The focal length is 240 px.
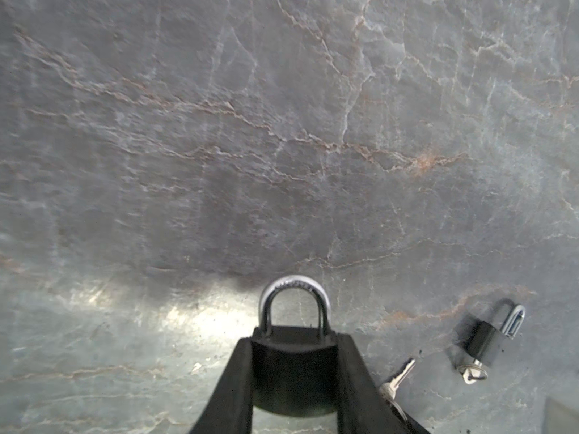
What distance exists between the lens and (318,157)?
13.1cm

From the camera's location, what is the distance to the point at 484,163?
0.570 ft

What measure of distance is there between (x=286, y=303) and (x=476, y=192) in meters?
0.16

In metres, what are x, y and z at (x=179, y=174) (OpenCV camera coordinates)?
(-0.050, -0.018, 0.110)

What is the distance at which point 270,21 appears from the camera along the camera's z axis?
111 millimetres

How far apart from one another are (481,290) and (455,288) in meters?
0.03

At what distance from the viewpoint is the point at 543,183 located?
202 mm

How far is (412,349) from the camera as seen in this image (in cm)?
18.3

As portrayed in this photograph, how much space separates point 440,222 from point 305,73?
129 mm

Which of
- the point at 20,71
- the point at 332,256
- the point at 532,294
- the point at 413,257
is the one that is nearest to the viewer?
the point at 20,71

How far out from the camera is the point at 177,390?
12.8 cm

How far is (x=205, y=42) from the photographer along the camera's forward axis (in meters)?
0.10

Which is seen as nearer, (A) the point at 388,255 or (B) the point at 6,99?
(B) the point at 6,99

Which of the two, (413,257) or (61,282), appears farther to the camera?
(413,257)

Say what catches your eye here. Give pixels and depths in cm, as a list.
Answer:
- black padlock [292,375]: 8.1 cm
- silver shackle [292,300]: 14.1 cm

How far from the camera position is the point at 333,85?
0.13m

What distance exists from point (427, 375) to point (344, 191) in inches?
6.33

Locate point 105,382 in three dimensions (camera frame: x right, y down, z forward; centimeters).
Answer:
(-8.7, 7.2, 11.5)
